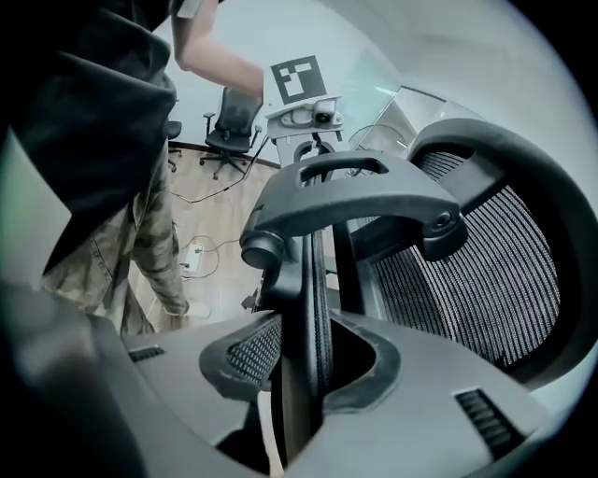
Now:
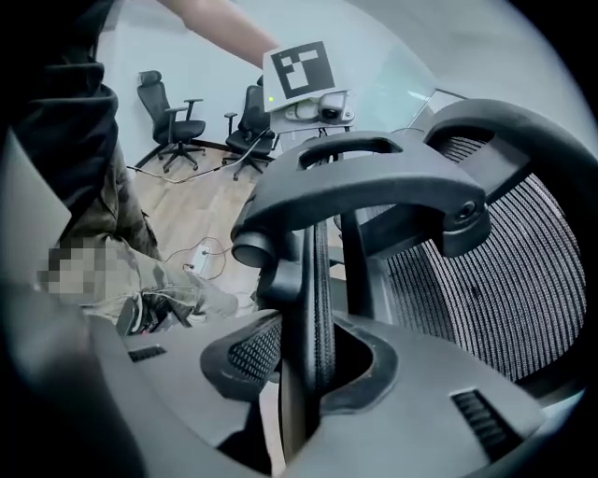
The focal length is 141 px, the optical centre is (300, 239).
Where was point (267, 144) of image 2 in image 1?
[245, 142]
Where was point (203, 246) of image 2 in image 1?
[194, 245]
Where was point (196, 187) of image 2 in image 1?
[178, 187]
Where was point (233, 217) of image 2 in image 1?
[219, 215]
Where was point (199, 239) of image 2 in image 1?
[189, 238]
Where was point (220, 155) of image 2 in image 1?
[197, 155]
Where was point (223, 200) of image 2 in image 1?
[207, 199]
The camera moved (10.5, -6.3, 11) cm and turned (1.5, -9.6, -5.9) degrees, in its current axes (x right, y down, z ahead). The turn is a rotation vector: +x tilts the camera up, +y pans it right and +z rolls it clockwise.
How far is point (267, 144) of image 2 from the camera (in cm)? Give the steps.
Same point in image 1: (245, 142)
Lens distortion: too large to triangulate
Estimated depth: about 155.3 cm
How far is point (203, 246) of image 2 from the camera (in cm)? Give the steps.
Same point in image 1: (194, 245)
Lens distortion: too large to triangulate
Estimated depth: about 103.4 cm
